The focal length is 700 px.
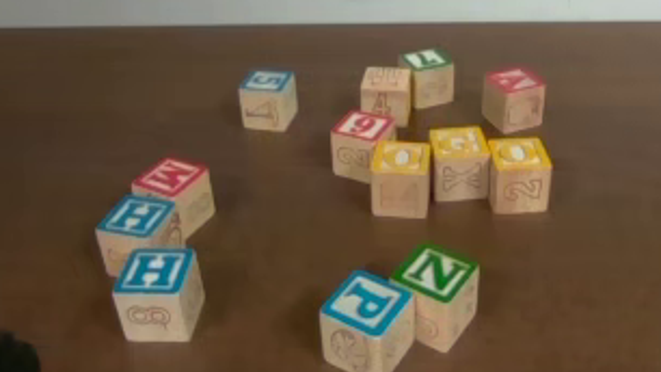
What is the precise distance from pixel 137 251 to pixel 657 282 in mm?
250

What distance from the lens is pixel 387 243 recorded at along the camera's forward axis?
376mm

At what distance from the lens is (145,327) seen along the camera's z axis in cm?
32.8

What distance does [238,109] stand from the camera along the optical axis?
0.502 m

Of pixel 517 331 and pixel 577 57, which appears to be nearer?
pixel 517 331

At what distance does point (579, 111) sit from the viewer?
0.471m

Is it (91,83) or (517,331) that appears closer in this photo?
(517,331)

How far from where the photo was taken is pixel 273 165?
443 mm

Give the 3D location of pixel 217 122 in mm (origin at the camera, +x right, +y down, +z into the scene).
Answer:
(-77, -45, 490)

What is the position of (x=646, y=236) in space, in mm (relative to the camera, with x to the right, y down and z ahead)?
(168, 27, 365)

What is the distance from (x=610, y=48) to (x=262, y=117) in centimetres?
29.2

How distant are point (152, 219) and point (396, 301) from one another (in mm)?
132

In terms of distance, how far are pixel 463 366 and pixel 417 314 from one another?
0.030m

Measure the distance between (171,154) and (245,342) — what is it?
172 mm

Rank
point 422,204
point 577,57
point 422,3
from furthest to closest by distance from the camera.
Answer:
point 422,3, point 577,57, point 422,204

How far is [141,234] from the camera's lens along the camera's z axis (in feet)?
1.137

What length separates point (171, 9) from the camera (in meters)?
0.626

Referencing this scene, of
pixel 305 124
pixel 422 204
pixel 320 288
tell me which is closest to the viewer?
pixel 320 288

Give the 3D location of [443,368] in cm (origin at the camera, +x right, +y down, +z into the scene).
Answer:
(4.9, 7.8, 30.9)

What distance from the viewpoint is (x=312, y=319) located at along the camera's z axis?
33.8 centimetres

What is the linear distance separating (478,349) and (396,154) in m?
0.118

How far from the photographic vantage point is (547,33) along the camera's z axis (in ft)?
1.902

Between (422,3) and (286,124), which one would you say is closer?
(286,124)
